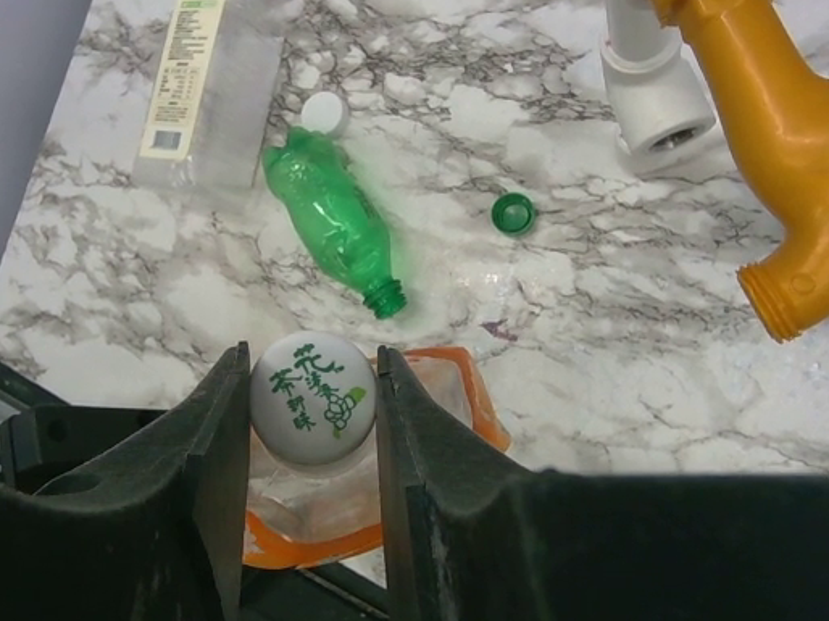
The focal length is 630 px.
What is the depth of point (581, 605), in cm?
3.0
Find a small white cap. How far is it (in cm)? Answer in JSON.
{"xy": [326, 110], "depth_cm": 52.6}
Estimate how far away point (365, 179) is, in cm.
51.6
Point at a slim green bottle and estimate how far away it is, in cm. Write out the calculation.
Position in the image: (344, 231)
Opposite edges: (287, 141), (394, 313)
Size in the image = √((394 − 287)² + (313 − 141)²) = 203 px
Real size ≈ 15.5 cm
Depth = focal length × real size / size in the image = 630 × 15.5 / 203 = 48.1 cm
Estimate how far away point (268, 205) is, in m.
0.550
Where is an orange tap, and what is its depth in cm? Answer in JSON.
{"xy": [787, 118], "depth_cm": 14.2}
